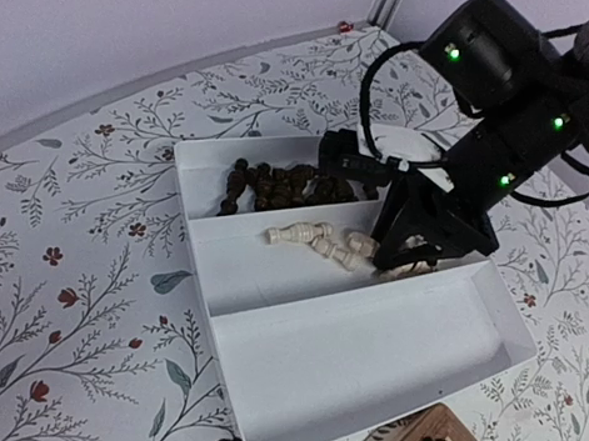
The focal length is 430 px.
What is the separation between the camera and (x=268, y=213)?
0.342 meters

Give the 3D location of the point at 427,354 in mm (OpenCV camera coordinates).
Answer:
(110, 112, 332)

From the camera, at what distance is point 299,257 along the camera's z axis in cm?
35.9

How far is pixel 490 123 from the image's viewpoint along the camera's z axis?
0.275 m

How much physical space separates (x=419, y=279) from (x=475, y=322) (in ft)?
0.262

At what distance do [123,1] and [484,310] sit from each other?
1.555 ft

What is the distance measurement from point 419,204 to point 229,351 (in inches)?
6.90

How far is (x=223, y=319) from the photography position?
0.926ft

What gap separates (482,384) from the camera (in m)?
0.329

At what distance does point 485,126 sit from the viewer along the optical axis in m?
0.279

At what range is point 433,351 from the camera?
1.099ft

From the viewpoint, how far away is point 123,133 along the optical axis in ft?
1.298

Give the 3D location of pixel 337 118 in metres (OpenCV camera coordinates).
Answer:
(0.048, -0.120, 0.487)

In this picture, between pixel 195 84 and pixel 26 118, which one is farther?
pixel 195 84

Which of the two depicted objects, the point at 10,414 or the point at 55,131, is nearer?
the point at 10,414

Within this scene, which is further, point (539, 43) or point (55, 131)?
point (55, 131)

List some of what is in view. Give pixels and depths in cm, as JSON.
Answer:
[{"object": "tray", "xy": [360, 349], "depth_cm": 32.2}]

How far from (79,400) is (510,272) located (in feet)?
1.383
